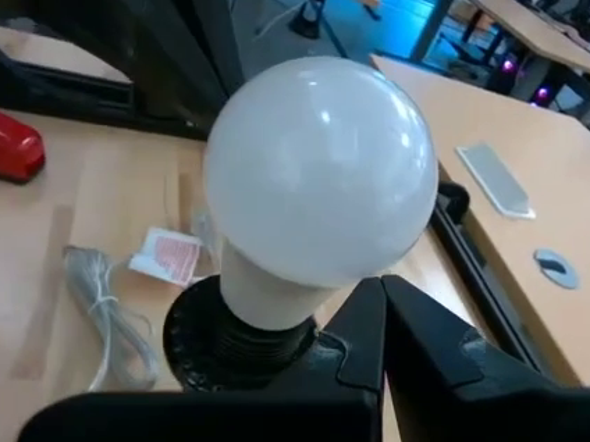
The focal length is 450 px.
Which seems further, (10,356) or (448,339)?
(10,356)

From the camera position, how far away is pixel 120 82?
0.584 m

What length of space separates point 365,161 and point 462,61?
3.845m

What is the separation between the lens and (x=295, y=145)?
0.097 metres

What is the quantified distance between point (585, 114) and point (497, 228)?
3038mm

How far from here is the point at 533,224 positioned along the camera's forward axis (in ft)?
2.320

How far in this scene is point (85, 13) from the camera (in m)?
0.136

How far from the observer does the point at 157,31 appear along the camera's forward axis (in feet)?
0.403

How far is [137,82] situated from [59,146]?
1.353ft

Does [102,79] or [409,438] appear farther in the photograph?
[102,79]

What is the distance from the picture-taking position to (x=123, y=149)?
0.531m

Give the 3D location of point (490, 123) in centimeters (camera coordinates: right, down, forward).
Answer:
(44.7, -22.5, 98.9)

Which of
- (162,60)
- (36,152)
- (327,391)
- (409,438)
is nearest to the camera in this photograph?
(327,391)

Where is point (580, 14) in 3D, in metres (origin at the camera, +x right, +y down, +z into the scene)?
(2.151, -1.562, 3.143)

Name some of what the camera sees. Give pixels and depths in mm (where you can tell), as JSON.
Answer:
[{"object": "small card", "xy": [170, 259], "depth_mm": 426}, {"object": "bulb", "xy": [349, 278]}]

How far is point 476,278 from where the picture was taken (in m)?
0.538

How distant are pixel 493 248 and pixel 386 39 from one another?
127.66 inches

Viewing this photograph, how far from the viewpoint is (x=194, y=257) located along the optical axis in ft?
1.435
